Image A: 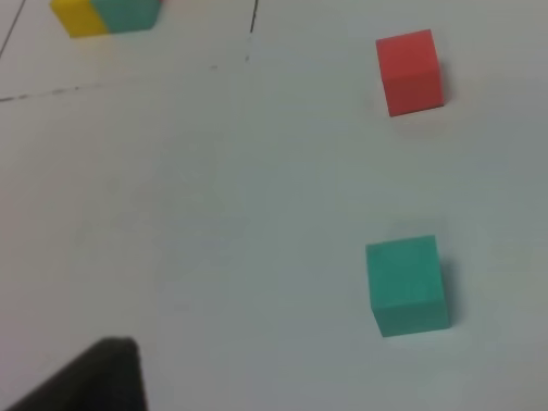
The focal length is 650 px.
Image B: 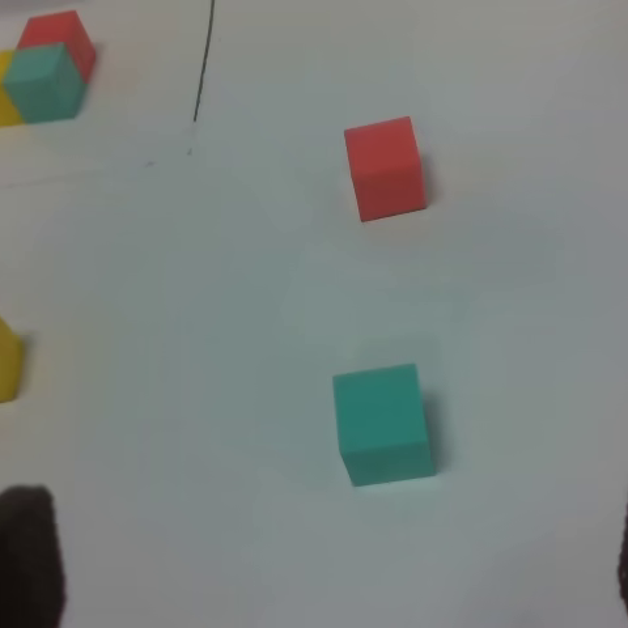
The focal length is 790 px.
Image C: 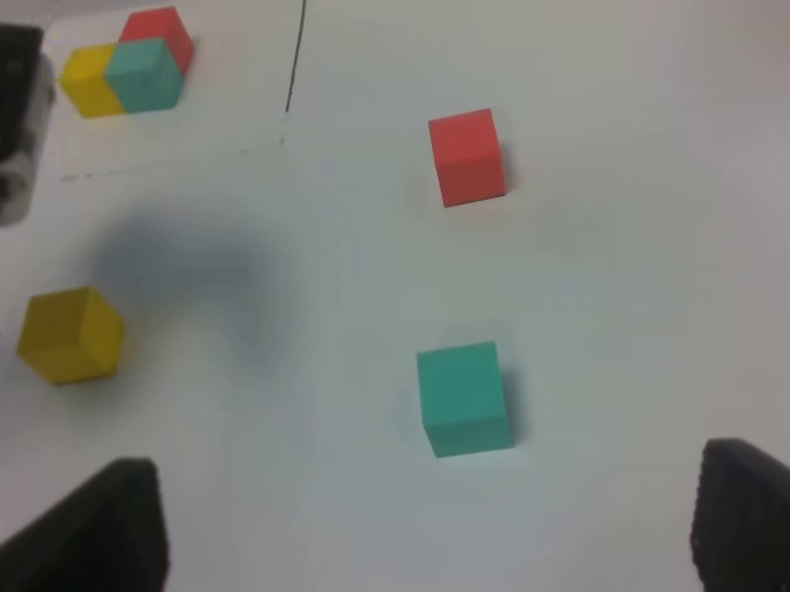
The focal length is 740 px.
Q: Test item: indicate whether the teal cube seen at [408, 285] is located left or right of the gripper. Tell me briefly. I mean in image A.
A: Pretty sure it's right.
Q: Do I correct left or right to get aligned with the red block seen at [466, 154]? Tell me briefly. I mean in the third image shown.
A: Right for the red block seen at [466, 154].
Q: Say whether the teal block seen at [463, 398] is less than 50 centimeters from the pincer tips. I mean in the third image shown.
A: Yes.
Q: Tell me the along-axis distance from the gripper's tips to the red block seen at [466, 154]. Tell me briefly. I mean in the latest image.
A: That'd be 34.7 centimeters.
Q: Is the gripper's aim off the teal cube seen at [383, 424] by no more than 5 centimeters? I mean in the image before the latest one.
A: No.
